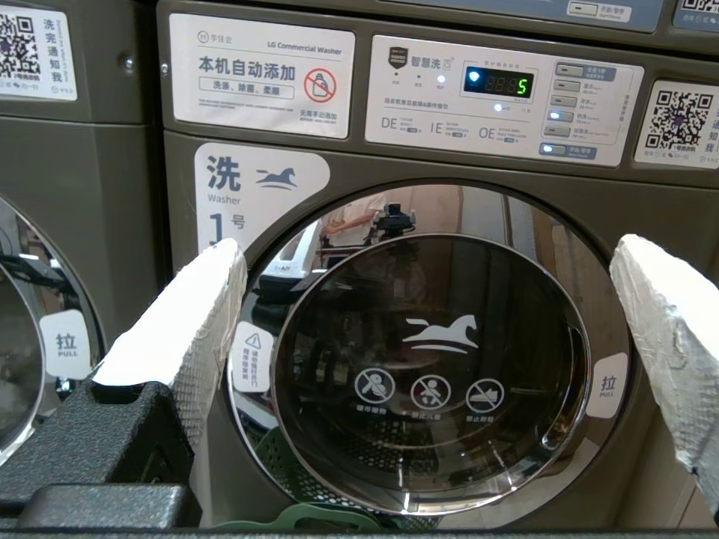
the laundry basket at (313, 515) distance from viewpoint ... 70 centimetres
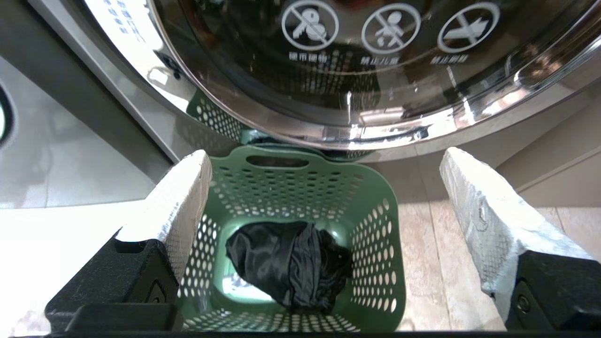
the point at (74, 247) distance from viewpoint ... 75 centimetres
